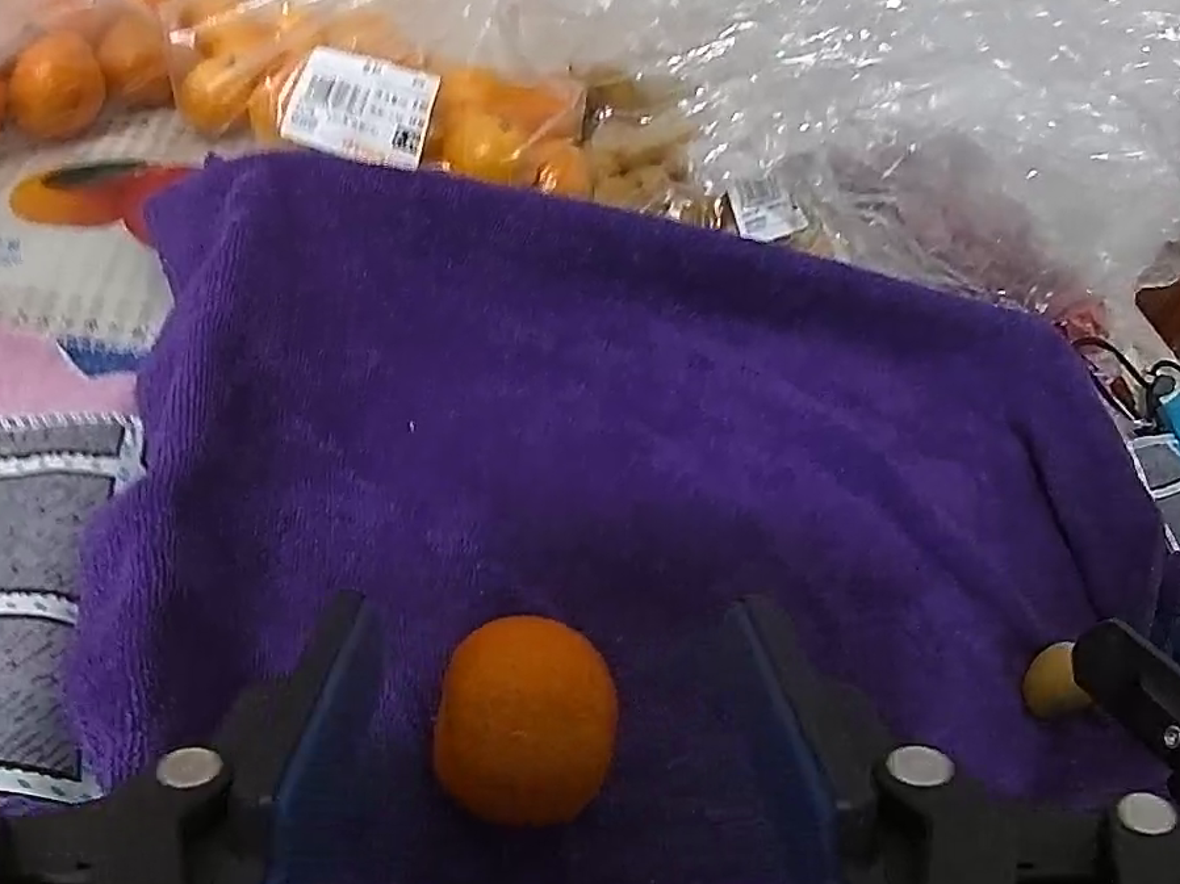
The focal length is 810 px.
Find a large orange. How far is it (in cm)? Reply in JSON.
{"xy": [526, 723], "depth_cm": 12.9}
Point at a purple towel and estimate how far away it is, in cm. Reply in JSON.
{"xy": [460, 402], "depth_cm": 21.9}
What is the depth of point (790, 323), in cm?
27.9
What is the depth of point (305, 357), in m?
0.199
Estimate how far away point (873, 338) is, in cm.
28.8
